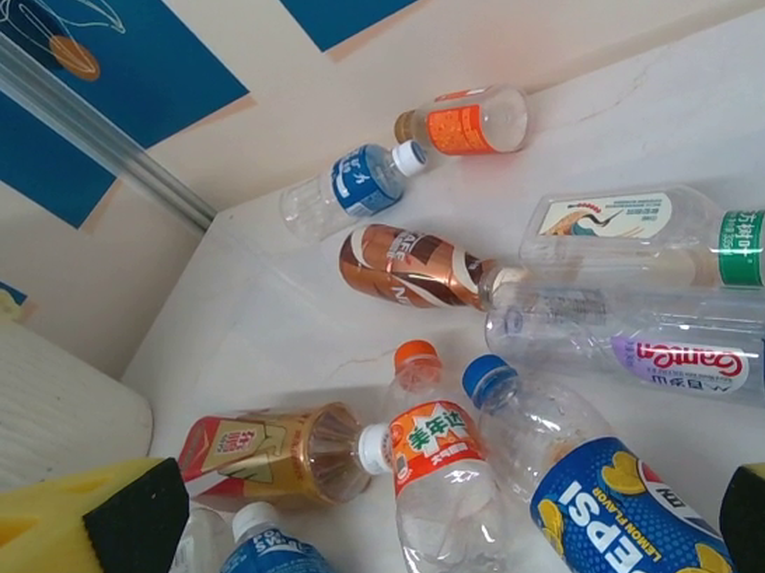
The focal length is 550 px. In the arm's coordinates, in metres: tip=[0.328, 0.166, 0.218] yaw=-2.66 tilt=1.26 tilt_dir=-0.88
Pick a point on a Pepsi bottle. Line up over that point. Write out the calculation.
Pepsi bottle: at (631, 535)
Going straight down, the gripper lands: below the image
Error right in the image ≈ -0.009 m
Error up in the image ≈ 0.034 m
Image right, in the arm's axes = (cos(yaw), sin(yaw)) = (cos(-2.66), sin(-2.66)) = (-0.886, -0.463)
Image up, in the arm's axes = (-sin(yaw), cos(yaw)) = (0.463, -0.886)
Move = error right × image right + error up × image up = -0.009 × (-0.886, -0.463) + 0.034 × (0.463, -0.886) = (0.024, -0.026) m
New position = tip + move = (0.328, 0.166) + (0.024, -0.026) = (0.352, 0.140) m
Length of the move = √(0.024² + (-0.026)²) = 0.035 m
Lined up before the move (within 0.02 m)? 0.035 ≥ 0.02, so no
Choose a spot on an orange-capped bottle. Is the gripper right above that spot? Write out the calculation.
Orange-capped bottle: at (437, 467)
Going straight down, the gripper lands: below the image
Error right in the image ≈ -0.102 m
Error up in the image ≈ 0.085 m
Image right, in the arm's axes = (cos(yaw), sin(yaw)) = (cos(-2.66), sin(-2.66)) = (-0.886, -0.463)
Image up, in the arm's axes = (-sin(yaw), cos(yaw)) = (0.463, -0.886)
Move = error right × image right + error up × image up = -0.102 × (-0.886, -0.463) + 0.085 × (0.463, -0.886) = (0.130, -0.028) m
New position = tip + move = (0.328, 0.166) + (0.130, -0.028) = (0.458, 0.138) m
Length of the move = √(0.130² + (-0.028)²) = 0.133 m
Lined up (within 0.02 m)? 0.133 ≥ 0.02, so no
